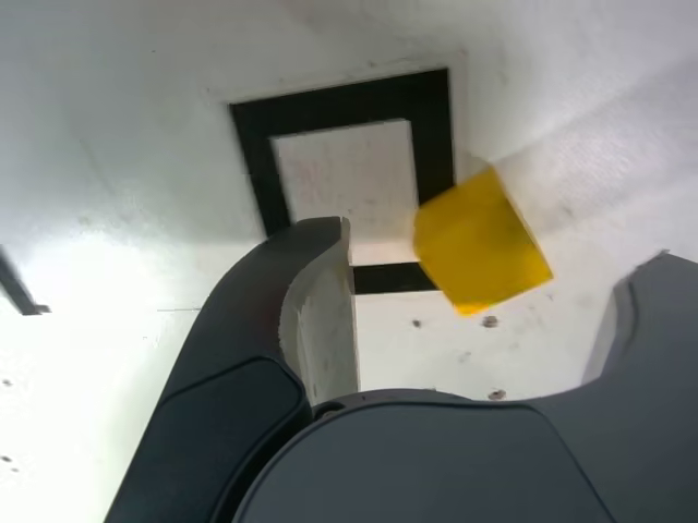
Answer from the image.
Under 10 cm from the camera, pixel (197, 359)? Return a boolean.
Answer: true
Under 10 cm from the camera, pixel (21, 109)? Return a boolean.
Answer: false
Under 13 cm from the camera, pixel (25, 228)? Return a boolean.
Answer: false
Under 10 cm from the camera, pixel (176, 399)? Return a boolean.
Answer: true
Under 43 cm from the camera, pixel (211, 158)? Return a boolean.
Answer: true
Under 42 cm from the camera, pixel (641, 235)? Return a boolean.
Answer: true
